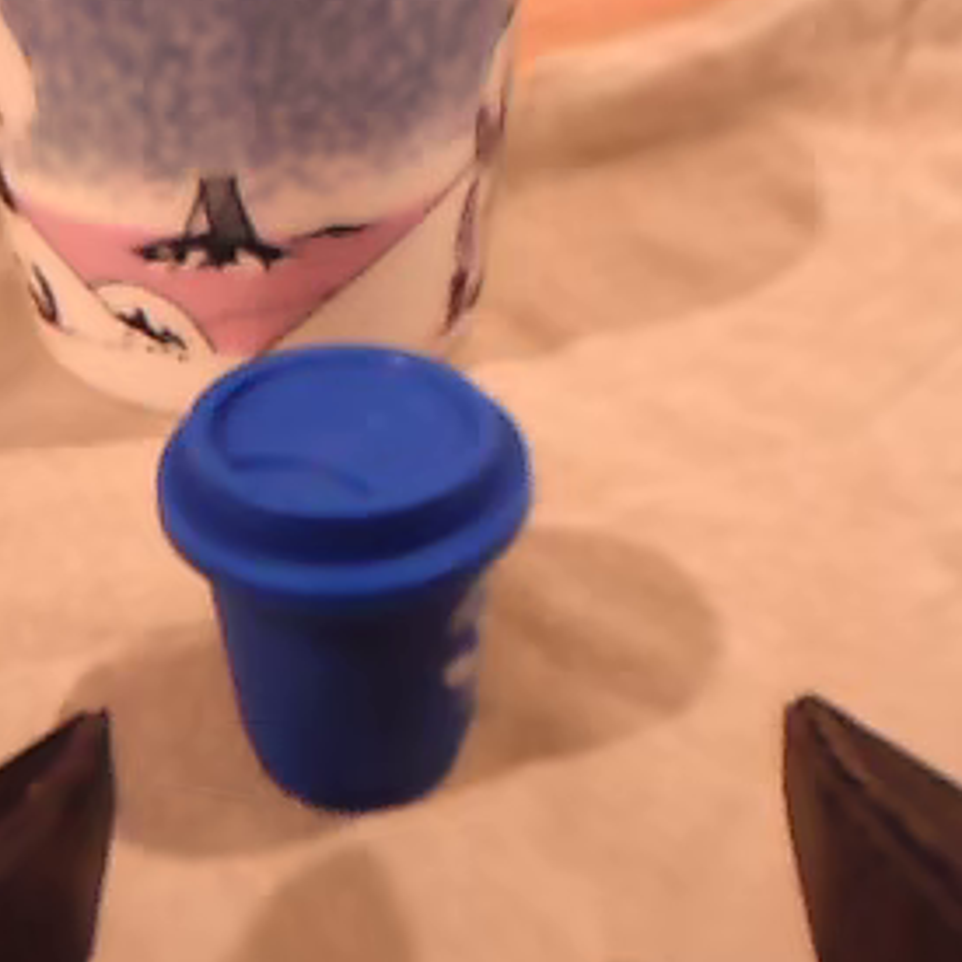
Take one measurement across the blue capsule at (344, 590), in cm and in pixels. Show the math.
Real span ≈ 4.7 cm
Edge pixels: (344, 348), (344, 809)
Apparent span = 809 - 348 = 461 px
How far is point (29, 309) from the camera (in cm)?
23.9
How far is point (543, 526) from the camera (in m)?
0.198
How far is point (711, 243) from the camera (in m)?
0.256
